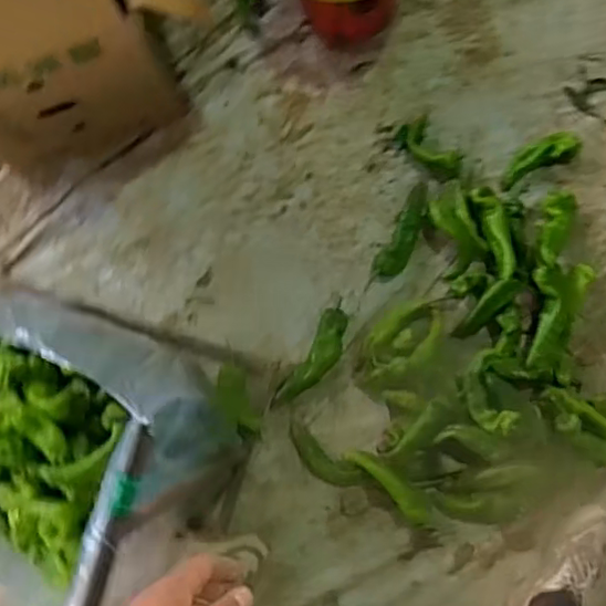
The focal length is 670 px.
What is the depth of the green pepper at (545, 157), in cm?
124.3
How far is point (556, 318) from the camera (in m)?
1.162
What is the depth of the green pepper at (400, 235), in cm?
121.9
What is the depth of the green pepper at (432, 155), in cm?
124.4
